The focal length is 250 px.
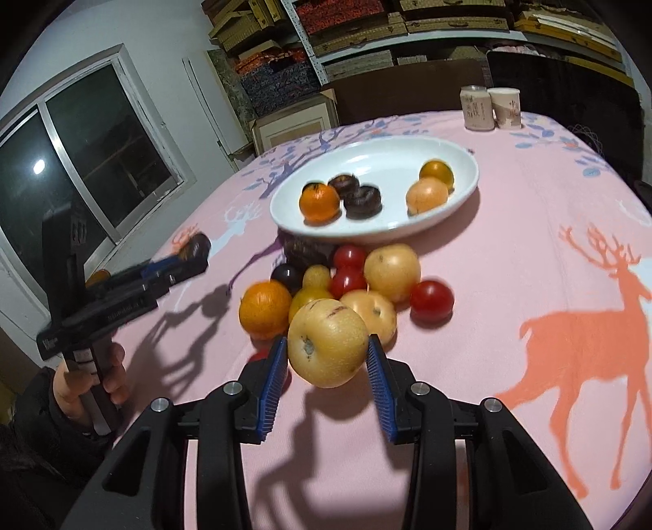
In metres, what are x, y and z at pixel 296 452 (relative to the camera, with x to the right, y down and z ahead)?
(-0.019, 0.108, 0.127)

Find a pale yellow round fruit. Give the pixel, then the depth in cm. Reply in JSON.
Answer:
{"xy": [328, 342], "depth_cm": 11.1}

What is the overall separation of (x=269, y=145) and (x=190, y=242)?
154.7 centimetres

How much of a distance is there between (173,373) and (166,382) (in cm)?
1.4

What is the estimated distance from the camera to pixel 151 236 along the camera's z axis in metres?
1.13

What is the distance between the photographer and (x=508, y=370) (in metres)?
0.12

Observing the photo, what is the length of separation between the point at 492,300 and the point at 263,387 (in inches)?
6.24

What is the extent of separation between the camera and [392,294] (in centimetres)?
16.4

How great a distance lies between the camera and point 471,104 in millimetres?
329

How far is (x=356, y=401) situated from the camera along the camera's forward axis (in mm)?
142

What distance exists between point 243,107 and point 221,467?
76.28 inches

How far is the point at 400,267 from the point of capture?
6.39 inches

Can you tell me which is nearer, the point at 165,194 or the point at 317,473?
the point at 317,473

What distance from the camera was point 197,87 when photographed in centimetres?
108.4

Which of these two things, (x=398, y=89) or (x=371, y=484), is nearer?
(x=371, y=484)

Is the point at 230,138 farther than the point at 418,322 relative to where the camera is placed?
Yes

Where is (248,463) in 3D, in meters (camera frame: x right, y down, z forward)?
(-0.053, 0.124, 0.128)

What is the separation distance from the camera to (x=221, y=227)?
0.40m
